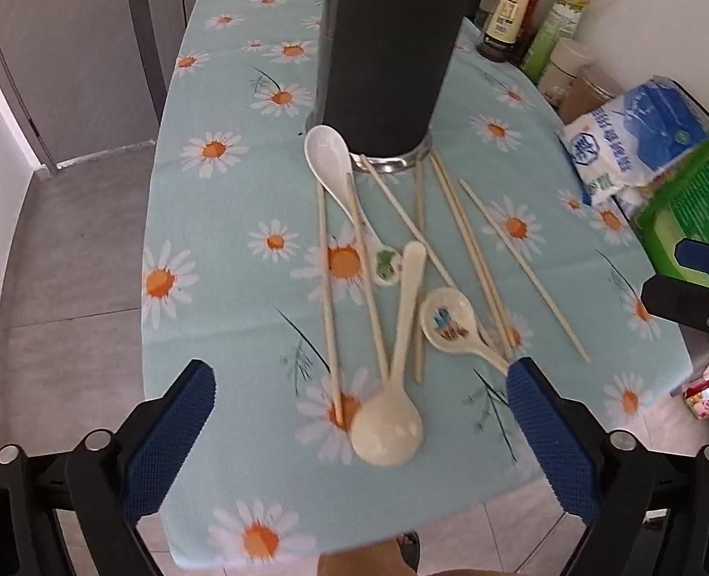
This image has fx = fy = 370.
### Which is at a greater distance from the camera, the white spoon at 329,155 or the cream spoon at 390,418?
the white spoon

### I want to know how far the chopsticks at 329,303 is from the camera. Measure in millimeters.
249 mm

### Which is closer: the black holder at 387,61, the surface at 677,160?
the black holder at 387,61

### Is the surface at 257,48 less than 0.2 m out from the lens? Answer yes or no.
no

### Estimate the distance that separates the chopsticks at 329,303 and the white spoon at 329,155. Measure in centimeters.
12 cm

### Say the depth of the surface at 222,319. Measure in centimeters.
24 cm

